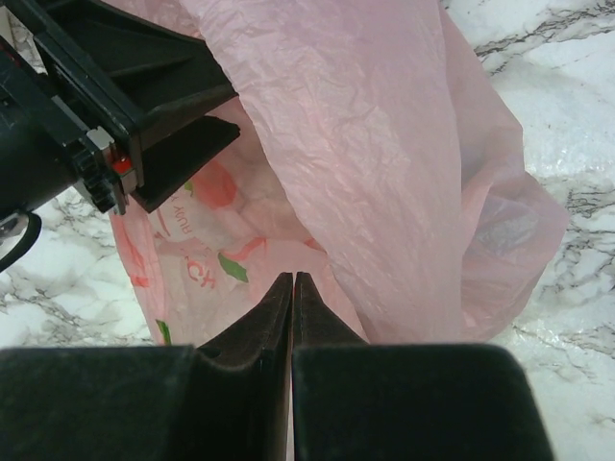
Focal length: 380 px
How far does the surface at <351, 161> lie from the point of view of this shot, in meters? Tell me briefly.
The depth of the surface at <351, 161> is 0.122 m.
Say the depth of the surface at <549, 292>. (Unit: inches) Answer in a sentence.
From where the picture was taken, the surface at <549, 292> is about 9.9 in away.
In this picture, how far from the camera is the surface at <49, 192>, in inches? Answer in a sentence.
In camera coordinates, the surface at <49, 192> has a depth of 6.7 in.
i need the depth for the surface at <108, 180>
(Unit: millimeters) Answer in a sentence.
In this image, the depth of the surface at <108, 180> is roughly 163 mm.
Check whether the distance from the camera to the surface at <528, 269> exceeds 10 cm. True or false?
true
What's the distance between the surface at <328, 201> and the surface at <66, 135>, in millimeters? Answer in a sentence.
In the real scene, the surface at <328, 201> and the surface at <66, 135> are separated by 108 mm, point to point.
